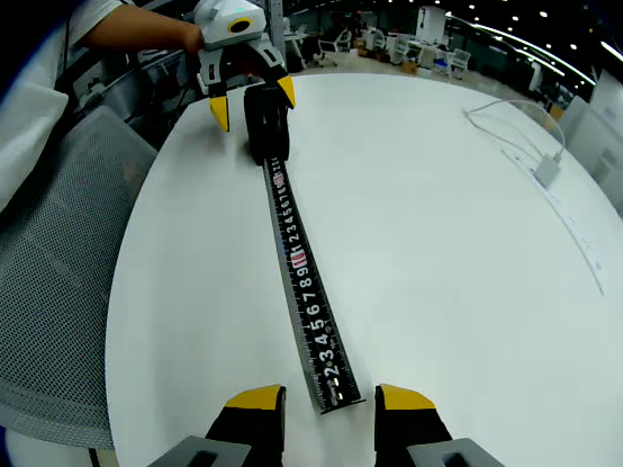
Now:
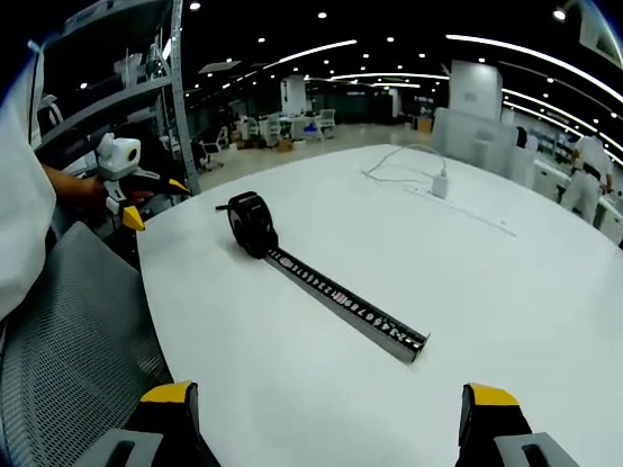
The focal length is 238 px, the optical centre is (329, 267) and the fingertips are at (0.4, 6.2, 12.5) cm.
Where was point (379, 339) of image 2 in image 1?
[301, 350]
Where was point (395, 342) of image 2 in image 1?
[315, 371]
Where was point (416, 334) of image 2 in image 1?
[351, 380]
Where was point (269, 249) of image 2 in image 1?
[274, 157]
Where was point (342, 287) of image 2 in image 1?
[310, 244]
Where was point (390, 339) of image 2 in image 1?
[313, 364]
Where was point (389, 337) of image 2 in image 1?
[314, 359]
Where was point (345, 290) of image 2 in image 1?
[309, 251]
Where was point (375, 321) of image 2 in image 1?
[314, 321]
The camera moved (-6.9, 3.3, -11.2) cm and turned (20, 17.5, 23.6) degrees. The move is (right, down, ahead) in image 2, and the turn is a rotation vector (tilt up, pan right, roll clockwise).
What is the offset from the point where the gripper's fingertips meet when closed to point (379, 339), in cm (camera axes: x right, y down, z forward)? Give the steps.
Same point in image 1: (301, 350)
Lens distortion: small
Without the rotation = (301, 350) rotated by (-20, -17.5, -23.6) degrees = (277, 494)
Parallax in y = 494 - 339 = 155 px
Pixels from centre = 494 - 267 = 227 px
Depth = (focal length * move down - pixels from centre * move ahead) / parallax = (238 * 3.3 - 227 * (-11.2)) / 155 = (785.4 - (-2542.4)) / 155 = 3327.8 / 155 = 21.5 cm
Right of the camera: about 4.7 cm
Down from the camera: about 6.8 cm
From the fingertips = (right, down, depth) - fingertips = (4.7, 6.8, 21.5) - (0.4, 6.2, 12.5) = (4.3, 0.6, 9.0) cm
Between the fingers? no
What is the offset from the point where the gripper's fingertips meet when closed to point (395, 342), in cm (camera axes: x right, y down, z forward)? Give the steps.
Same point in image 1: (315, 371)
Lens distortion: small
Without the rotation = (315, 371) rotated by (-20, -17.5, -23.6) degrees = (305, 513)
Parallax in y = 513 - 342 = 171 px
Pixels from centre = 513 - 267 = 246 px
Depth = (focal length * move down - pixels from centre * move ahead) / parallax = (238 * 3.3 - 246 * (-11.2)) / 171 = (785.4 - (-2755.2)) / 171 = 3540.6 / 171 = 20.7 cm
Right of the camera: about 6.1 cm
Down from the camera: about 7.0 cm
From the fingertips = (right, down, depth) - fingertips = (6.1, 7.0, 20.7) - (0.4, 6.2, 12.5) = (5.7, 0.8, 8.2) cm
Between the fingers? no
